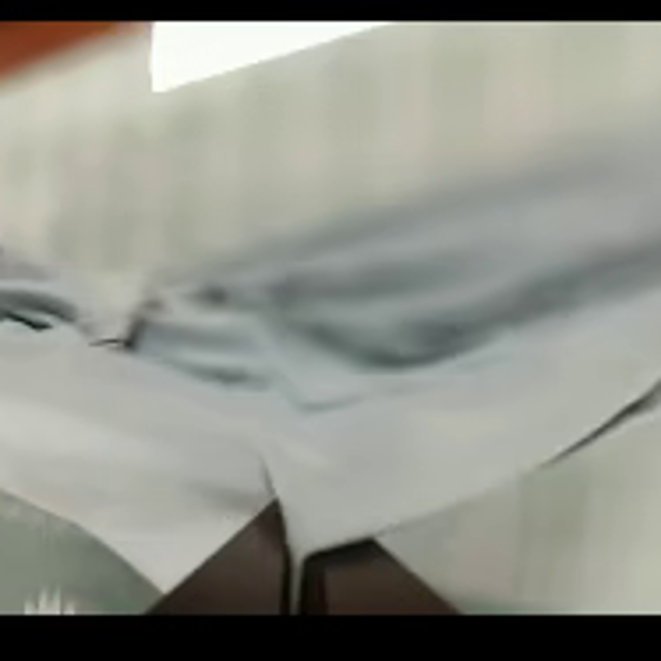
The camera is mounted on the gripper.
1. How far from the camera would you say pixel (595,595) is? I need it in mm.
Approximately 406 millimeters.
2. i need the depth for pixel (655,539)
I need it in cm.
Approximately 39.7 centimeters.
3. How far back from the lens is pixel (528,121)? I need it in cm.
Approximately 43.2 centimeters.
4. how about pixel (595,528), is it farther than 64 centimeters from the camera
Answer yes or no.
No.
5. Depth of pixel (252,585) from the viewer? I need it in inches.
Approximately 5.5 inches.
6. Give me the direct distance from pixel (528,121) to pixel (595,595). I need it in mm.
Approximately 244 millimeters.
